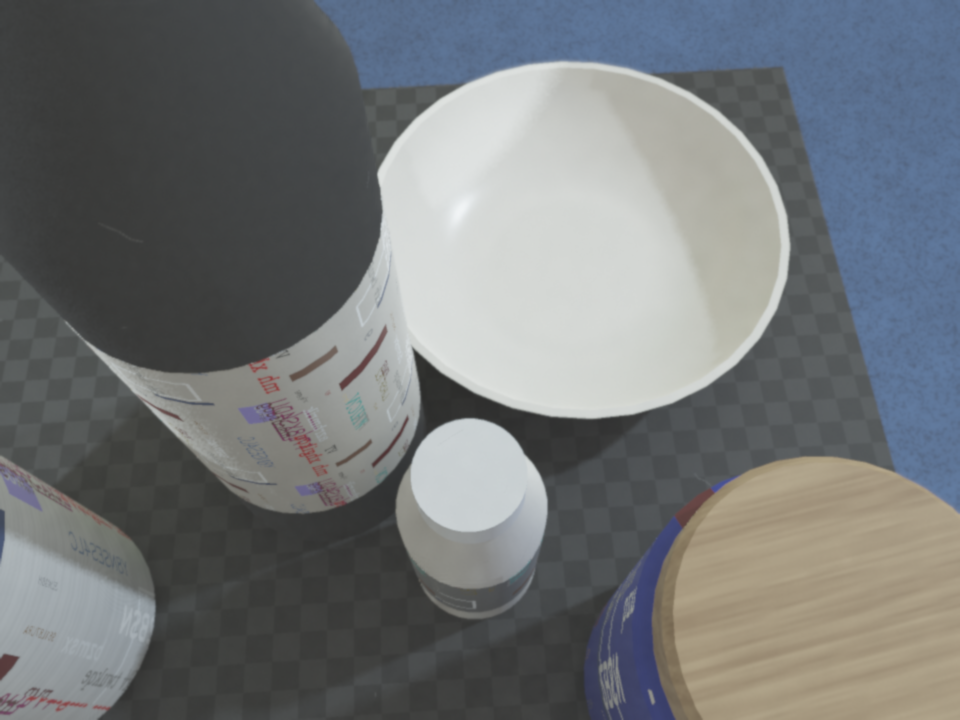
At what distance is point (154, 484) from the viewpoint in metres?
0.320

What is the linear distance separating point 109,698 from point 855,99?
5.129 ft

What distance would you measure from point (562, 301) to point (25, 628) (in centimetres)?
21.9

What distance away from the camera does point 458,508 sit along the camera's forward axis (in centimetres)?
21.3

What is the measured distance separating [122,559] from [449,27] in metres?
1.479

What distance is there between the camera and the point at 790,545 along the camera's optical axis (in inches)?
6.93

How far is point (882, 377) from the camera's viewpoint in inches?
50.18

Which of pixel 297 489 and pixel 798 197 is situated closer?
pixel 297 489

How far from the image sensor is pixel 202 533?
31.2 cm

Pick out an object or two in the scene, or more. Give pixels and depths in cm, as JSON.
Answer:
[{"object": "bottle", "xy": [472, 518], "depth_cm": 21.2}]

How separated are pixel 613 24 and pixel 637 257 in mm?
1372

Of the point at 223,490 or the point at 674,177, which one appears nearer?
the point at 223,490

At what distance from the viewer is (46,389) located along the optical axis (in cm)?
33.7

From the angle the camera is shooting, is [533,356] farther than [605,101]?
No

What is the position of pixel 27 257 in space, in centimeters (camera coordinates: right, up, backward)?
(-7.6, 1.7, -14.2)

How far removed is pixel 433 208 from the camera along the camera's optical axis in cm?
35.4

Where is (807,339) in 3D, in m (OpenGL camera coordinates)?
(0.132, 0.008, -0.343)

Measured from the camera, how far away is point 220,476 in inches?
10.10
